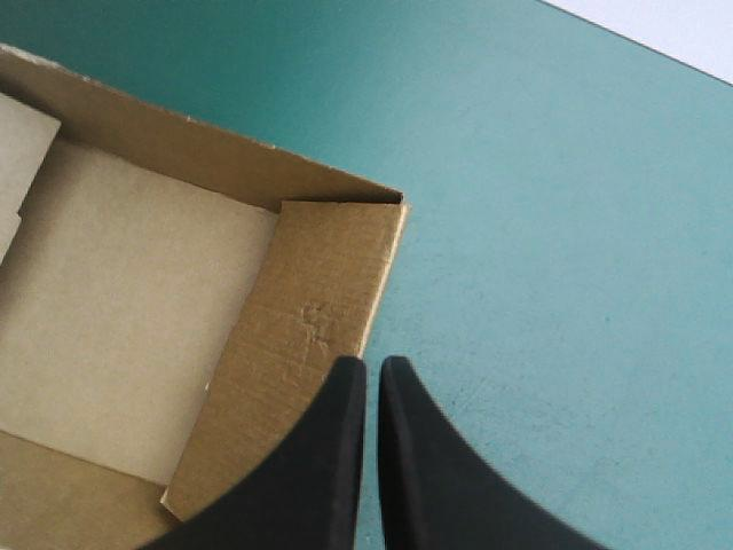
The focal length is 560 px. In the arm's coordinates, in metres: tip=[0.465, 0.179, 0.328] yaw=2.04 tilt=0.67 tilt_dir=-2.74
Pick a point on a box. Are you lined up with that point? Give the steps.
Box: pixel (191, 268)
Where the gripper would land, going straight down: (343, 414)
Offset right in the picture ≈ -0.097 m
Offset up in the picture ≈ 0.086 m
Picture right, in the arm's axes = (cos(yaw), sin(yaw)) = (cos(2.04), sin(2.04)) = (-0.452, 0.892)
Picture up, in the arm's axes = (-sin(yaw), cos(yaw)) = (-0.892, -0.452)
Move = offset right * picture right + offset up * picture up = -0.097 * (-0.452, 0.892) + 0.086 * (-0.892, -0.452) = (-0.033, -0.125) m
Target = tip + move = (0.465, 0.179) + (-0.033, -0.125) = (0.432, 0.054) m
Length of the move = sqrt((-0.033)^2 + (-0.125)^2) = 0.129 m
Lined up (within 0.02 m)? 0.129 >= 0.02, so no
